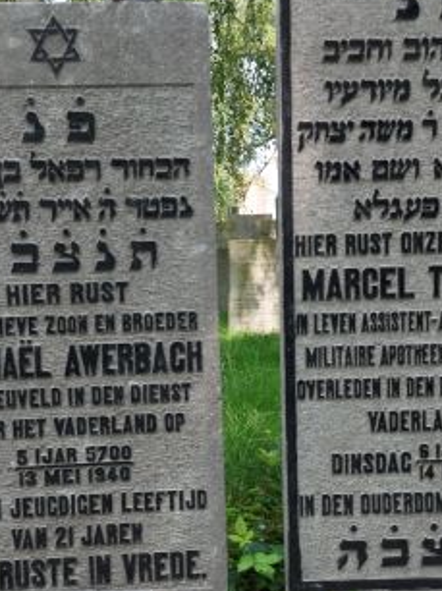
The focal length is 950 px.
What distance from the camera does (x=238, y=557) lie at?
153 inches

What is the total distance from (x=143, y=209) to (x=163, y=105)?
1.24ft

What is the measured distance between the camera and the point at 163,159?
343 centimetres

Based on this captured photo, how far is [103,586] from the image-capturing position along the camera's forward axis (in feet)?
11.5

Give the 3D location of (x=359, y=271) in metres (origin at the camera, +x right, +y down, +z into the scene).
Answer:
(0.52, -0.09, 3.53)

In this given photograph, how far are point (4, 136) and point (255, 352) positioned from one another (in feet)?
19.5

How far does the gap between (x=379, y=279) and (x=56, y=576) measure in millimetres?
1641

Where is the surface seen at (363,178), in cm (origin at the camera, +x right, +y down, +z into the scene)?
(52, -43, 351)

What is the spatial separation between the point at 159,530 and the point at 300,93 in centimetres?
170

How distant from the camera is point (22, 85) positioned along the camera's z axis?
11.1ft

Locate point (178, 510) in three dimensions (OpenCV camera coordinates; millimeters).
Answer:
(-159, 806, 3508)

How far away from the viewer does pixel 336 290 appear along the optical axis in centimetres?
354

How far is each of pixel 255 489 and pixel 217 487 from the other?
0.93 meters

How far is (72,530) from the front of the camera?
11.5ft

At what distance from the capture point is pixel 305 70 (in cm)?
349

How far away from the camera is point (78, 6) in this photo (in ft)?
11.1

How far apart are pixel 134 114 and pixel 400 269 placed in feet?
3.71

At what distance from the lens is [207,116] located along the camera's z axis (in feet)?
11.3
